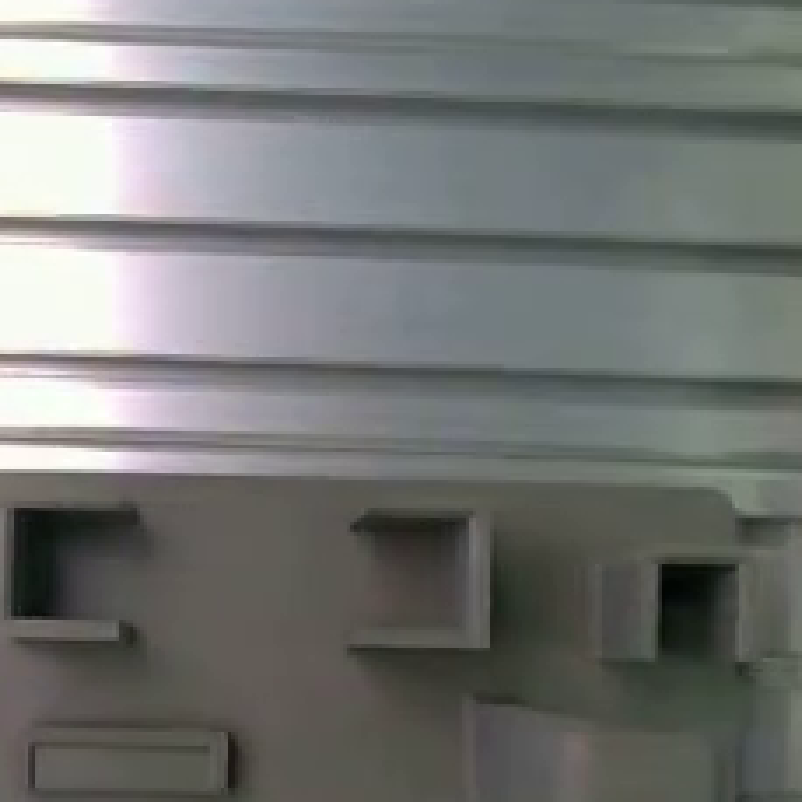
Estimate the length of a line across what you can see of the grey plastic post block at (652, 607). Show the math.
Physical size ≈ 4.5 cm
Edge pixels: (593, 607), (754, 607)
Apparent size = 754 - 593 = 161 px
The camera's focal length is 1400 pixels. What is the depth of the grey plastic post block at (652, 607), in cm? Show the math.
Depth = focal length × physical size / apparent size = 1400 × 4.5 / 161 = 39.1 cm
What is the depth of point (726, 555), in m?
0.353
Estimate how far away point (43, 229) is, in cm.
40.5
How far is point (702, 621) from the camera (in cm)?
37.6
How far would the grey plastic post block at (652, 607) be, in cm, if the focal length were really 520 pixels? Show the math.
Depth = focal length × physical size / apparent size = 520 × 4.5 / 161 = 14.5 cm
